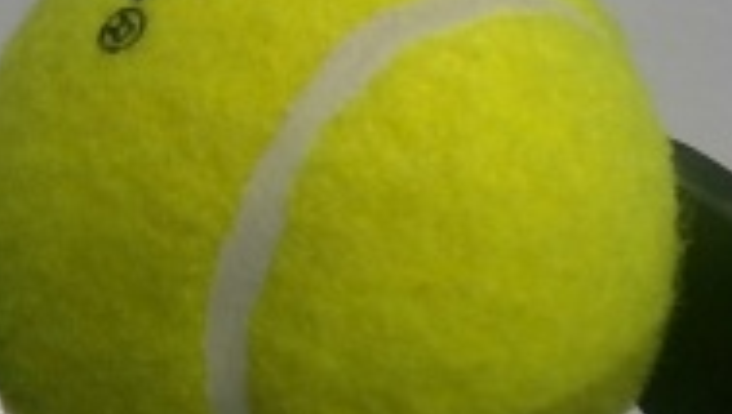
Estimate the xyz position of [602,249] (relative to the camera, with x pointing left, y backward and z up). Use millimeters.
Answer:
(-17, -69, -3)

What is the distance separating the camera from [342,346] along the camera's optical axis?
0.199 feet

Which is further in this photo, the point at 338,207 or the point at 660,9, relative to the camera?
the point at 660,9

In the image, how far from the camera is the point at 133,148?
59 mm

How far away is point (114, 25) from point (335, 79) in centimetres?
1.8

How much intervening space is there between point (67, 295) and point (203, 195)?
0.57 inches

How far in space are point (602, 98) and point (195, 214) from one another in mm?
34

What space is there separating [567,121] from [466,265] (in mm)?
14

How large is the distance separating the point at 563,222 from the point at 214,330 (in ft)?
0.088

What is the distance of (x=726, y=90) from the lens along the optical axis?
347 mm

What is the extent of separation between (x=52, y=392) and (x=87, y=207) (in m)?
0.017

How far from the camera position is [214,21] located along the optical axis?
0.199 feet

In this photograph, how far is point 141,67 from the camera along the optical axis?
6.0 cm

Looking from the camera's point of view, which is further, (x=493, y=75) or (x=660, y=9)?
(x=660, y=9)

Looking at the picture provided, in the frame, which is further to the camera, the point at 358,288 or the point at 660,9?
the point at 660,9

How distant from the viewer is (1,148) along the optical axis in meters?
0.065

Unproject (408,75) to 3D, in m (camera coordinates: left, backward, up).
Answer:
(-0.003, -0.061, 0.009)

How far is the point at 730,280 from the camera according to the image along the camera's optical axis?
0.088 m

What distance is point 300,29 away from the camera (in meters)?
0.060

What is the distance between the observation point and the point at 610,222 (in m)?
0.069

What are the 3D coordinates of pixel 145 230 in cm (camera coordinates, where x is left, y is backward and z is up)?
(1.6, -5.9, -0.2)
